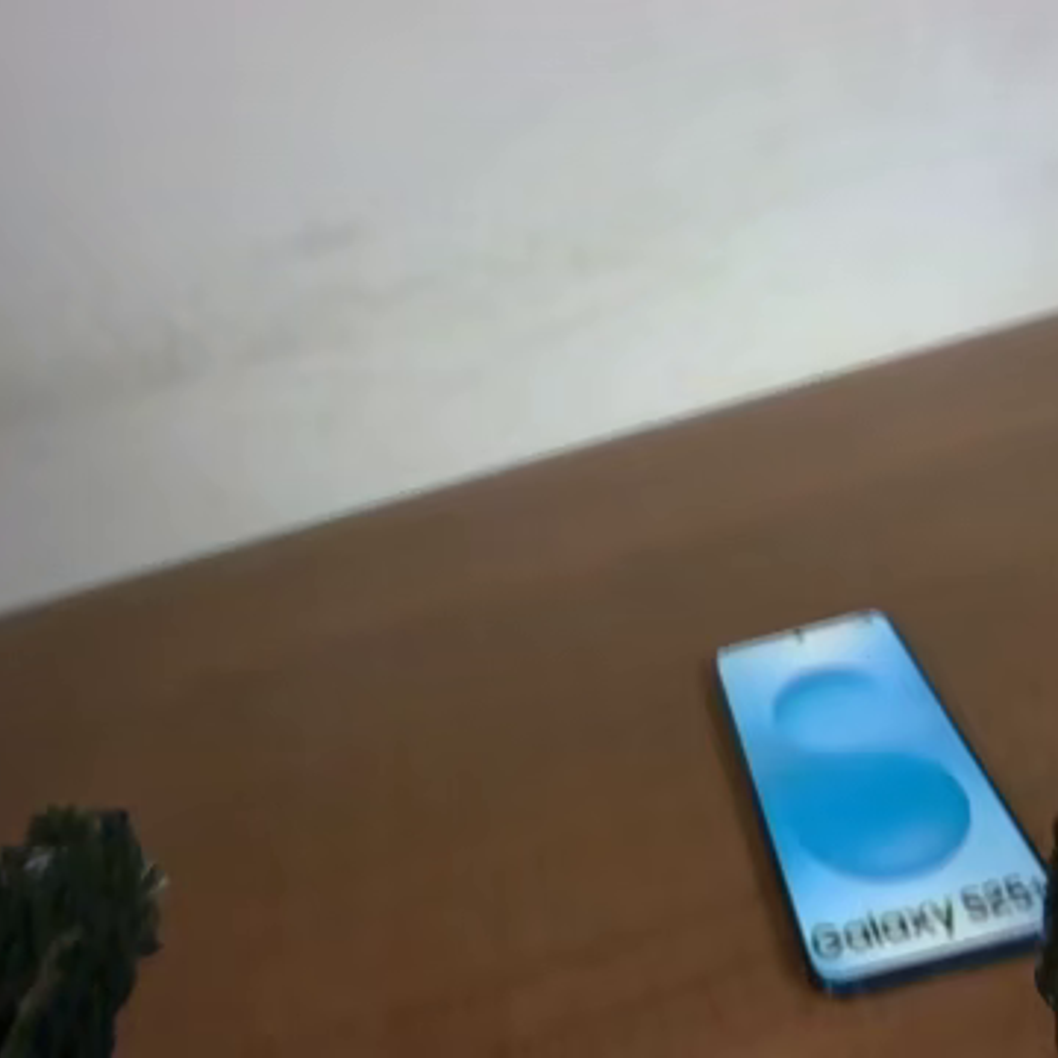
the phone span across - 7.3 centimetres
